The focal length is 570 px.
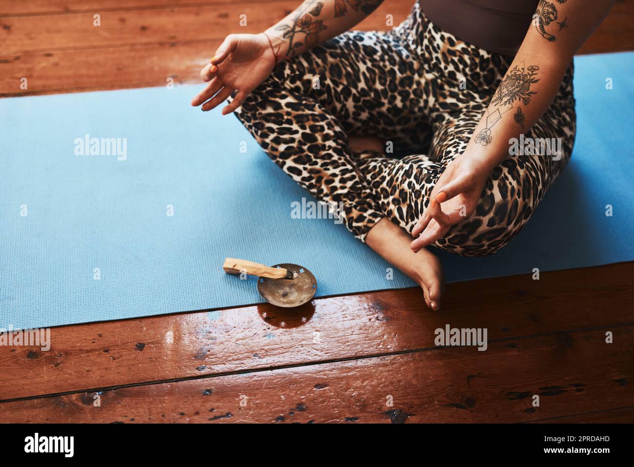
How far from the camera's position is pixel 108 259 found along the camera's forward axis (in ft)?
3.71

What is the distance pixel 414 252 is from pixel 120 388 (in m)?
0.56

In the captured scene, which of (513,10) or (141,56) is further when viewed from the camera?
(141,56)

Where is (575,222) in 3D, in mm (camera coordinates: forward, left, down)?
(1256, -570, -24)

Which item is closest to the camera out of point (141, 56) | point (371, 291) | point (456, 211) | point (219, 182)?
point (456, 211)

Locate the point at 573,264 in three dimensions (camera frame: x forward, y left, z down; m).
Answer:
(1.18, -0.53, 0.06)

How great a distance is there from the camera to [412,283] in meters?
1.13

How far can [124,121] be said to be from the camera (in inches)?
57.1

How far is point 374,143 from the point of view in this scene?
128 centimetres

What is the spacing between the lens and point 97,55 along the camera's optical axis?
5.57 feet

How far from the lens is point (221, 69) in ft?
3.57

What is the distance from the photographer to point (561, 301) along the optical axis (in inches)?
44.2

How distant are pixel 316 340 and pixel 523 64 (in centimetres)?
60

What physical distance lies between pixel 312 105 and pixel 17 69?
987 mm

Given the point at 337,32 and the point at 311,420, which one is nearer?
the point at 311,420

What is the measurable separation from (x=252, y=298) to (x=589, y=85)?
1193 millimetres

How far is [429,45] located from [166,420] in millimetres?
886

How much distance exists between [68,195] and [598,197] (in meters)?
1.20

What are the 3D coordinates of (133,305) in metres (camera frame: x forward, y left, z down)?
(1.06, 0.34, 0.13)

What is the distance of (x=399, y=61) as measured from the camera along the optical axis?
1232 mm

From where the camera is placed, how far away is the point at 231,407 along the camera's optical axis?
36.7 inches

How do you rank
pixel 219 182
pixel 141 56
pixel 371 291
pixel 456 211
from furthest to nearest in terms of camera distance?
pixel 141 56
pixel 219 182
pixel 371 291
pixel 456 211

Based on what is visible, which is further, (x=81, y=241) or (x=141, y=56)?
(x=141, y=56)
